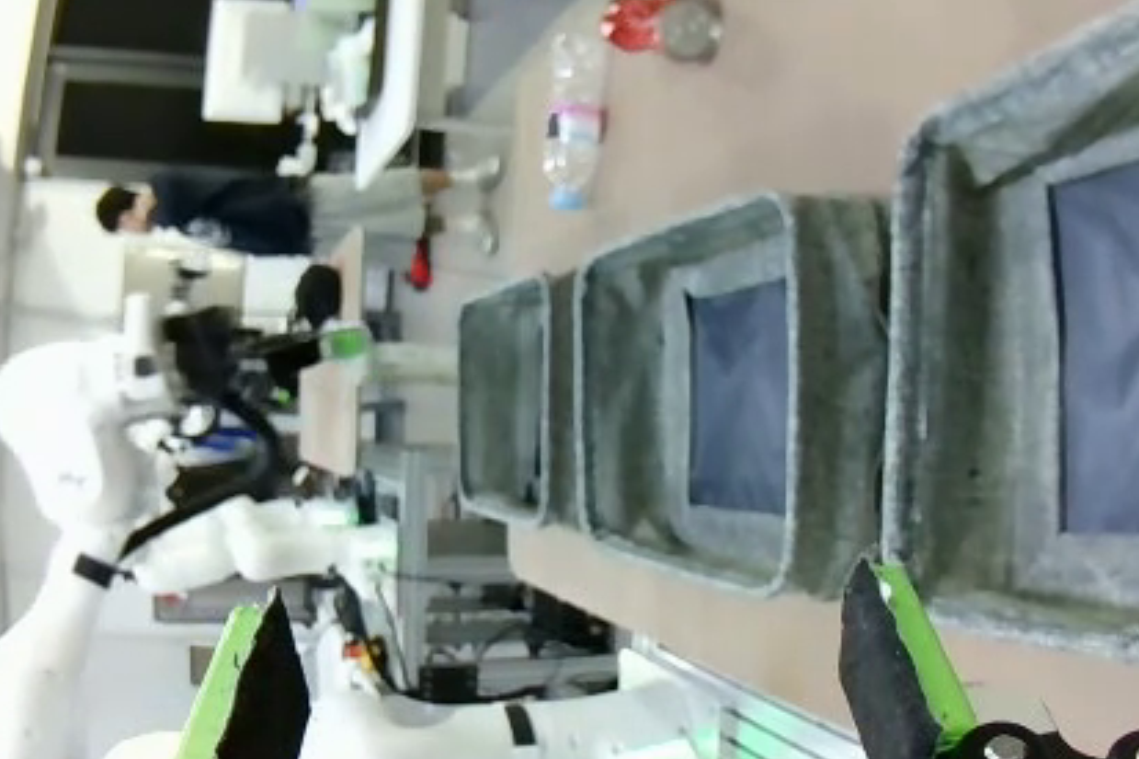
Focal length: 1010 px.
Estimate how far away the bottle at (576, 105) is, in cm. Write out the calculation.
Actual size ≈ 16.9 cm
Endpoints: (569, 209), (582, 36)
Apparent size = √((582 − 569)² + (209 − 36)²) = 173 px
Distance from the camera = focal length × actual size / apparent size = 1010 × 16.9 / 173 = 98.7 cm
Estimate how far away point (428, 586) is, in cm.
234.2
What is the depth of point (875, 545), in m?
0.515
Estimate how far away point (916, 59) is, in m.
0.524
